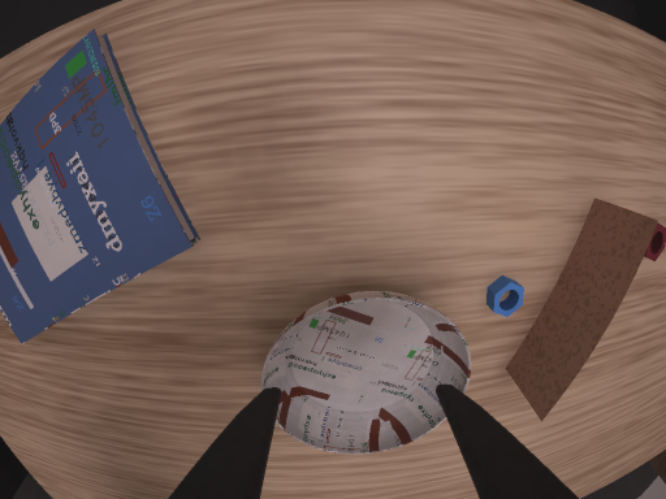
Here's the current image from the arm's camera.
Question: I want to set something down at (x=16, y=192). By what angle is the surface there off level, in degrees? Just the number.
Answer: 0

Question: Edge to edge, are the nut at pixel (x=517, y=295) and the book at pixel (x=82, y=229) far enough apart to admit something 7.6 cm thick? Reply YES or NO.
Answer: YES.

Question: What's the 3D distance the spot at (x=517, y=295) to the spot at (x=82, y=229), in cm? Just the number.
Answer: 23.8

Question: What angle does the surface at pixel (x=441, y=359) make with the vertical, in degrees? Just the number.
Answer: 41

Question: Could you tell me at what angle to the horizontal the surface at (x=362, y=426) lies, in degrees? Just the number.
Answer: 55

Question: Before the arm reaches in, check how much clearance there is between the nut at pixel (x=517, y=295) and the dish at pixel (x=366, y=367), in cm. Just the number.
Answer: 2.6

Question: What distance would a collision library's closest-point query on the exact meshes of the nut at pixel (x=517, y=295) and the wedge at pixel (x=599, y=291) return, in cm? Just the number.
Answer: 2.7

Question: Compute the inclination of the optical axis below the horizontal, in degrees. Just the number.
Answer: 71

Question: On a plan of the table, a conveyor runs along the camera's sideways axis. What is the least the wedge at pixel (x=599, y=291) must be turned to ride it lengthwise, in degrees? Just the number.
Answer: 70

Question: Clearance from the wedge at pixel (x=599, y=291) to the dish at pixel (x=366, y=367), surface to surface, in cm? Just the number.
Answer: 4.5

